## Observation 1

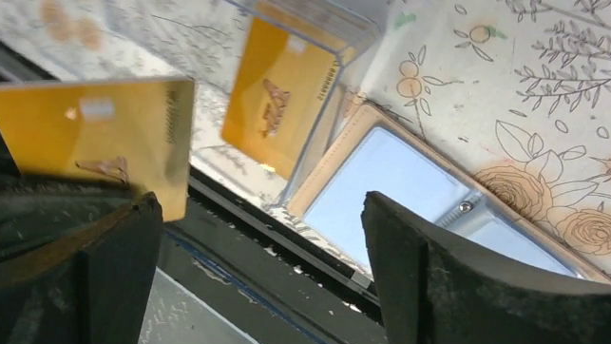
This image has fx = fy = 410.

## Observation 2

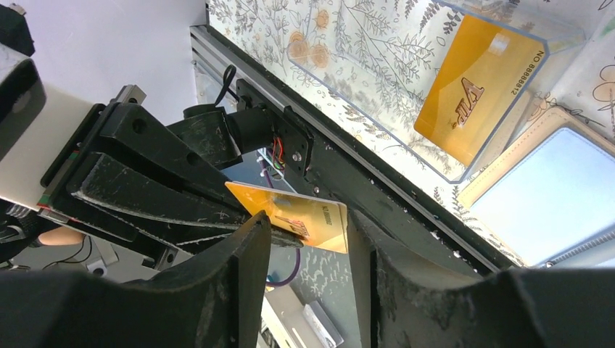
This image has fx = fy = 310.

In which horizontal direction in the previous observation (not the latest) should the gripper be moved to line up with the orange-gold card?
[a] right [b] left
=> b
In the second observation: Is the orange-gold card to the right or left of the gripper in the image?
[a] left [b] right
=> b
